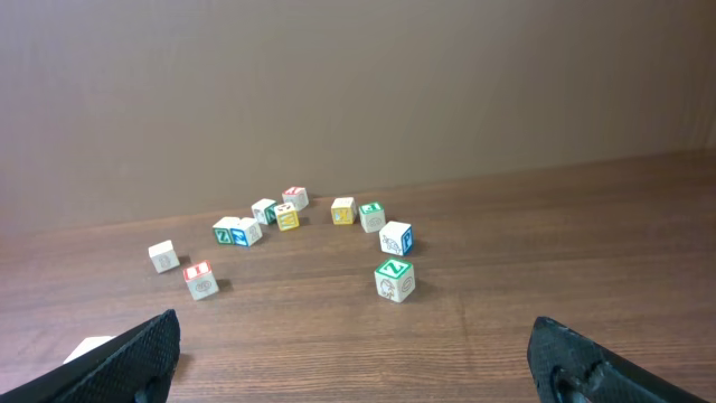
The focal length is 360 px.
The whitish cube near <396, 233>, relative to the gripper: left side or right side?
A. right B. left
A. right
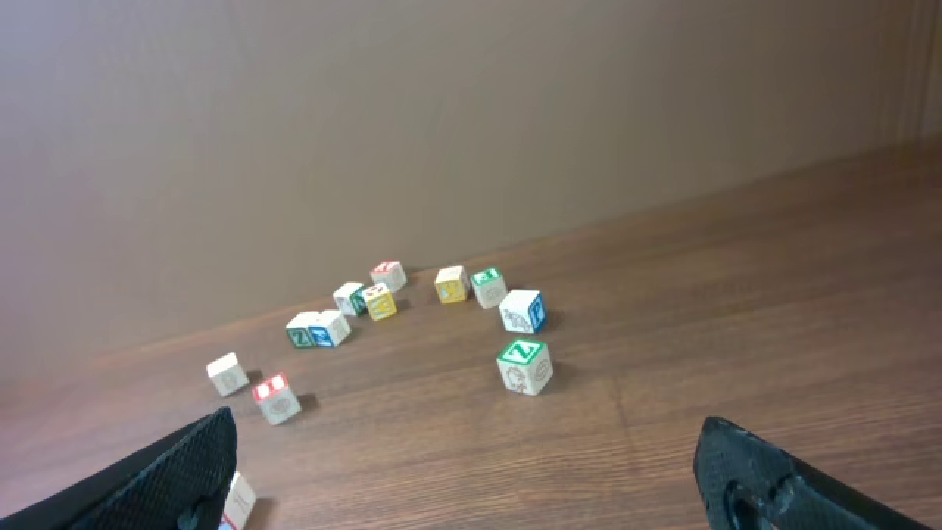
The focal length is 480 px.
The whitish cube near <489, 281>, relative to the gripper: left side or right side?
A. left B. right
B. right
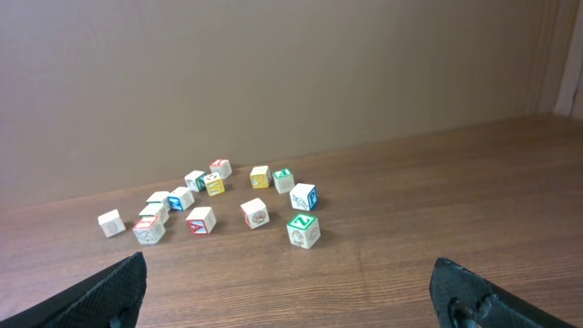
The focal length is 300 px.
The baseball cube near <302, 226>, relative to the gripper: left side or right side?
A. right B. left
A. right
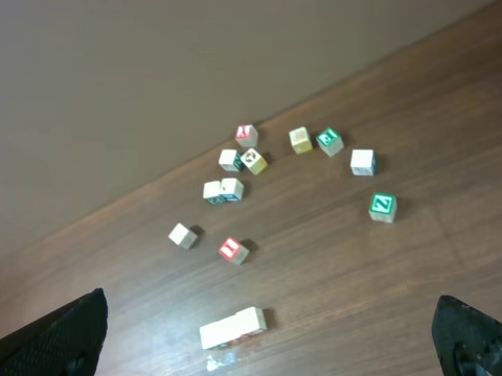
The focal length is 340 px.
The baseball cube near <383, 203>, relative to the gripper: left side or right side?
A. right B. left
A. right
